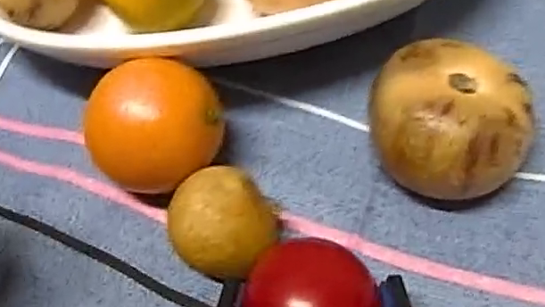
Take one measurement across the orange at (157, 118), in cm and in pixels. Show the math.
Physical span: about 3.8 cm
Edges: (95, 165), (208, 81)
Span in pixels = sqrt((208 - 95)^2 + (165 - 81)^2) = 141 px
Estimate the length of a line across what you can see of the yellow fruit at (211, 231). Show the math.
Physical span: about 2.6 cm
Edges: (184, 263), (255, 182)
Span in pixels = sqrt((255 - 184)^2 + (263 - 182)^2) = 108 px
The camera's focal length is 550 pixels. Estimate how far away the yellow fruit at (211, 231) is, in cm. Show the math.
Distance from the camera = focal length * physical span / span in pixels = 550 * 2.6 / 108 = 13.2 cm
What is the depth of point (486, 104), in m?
0.131
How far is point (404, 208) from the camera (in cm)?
14.7
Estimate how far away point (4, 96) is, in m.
0.186
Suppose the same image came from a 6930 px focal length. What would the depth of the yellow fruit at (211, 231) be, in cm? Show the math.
Distance from the camera = focal length * physical span / span in pixels = 6930 * 2.6 / 108 = 166.8 cm
